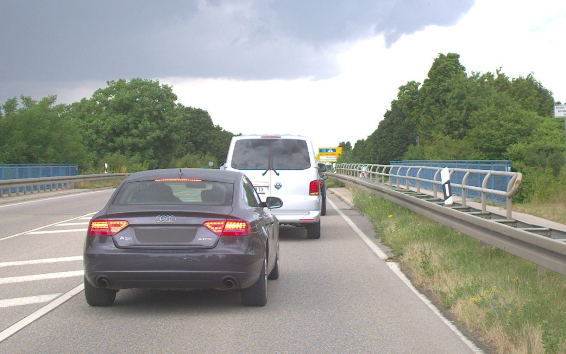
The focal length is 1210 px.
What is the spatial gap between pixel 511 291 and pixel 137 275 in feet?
11.4

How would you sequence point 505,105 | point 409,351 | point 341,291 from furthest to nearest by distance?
point 505,105 > point 341,291 > point 409,351

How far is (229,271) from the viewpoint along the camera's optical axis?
11.3 m

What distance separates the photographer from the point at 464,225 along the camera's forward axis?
17089 millimetres

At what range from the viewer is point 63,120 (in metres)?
63.4

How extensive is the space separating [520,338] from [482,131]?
183ft

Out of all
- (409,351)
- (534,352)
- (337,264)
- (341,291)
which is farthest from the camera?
(337,264)

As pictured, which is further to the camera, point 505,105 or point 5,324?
point 505,105

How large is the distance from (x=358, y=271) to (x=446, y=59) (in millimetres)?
55653

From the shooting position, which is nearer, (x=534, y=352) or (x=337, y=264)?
(x=534, y=352)

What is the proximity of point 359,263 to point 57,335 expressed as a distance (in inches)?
300

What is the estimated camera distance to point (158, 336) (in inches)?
405

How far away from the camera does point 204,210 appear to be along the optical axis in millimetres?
11423

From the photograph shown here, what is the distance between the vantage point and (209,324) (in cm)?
1100

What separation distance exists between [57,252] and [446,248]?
6.43m

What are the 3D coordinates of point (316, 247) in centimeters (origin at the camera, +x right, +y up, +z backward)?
(58, -118, -2035)

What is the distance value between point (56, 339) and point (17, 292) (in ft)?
11.9

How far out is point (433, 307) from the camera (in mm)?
12218

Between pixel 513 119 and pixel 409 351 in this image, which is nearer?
pixel 409 351

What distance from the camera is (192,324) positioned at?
10955 mm

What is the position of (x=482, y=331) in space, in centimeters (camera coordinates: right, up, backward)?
(168, -130, -1018)

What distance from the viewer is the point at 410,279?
15064 mm

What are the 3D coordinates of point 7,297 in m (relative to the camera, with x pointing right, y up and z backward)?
(-2.99, -1.30, -13.17)
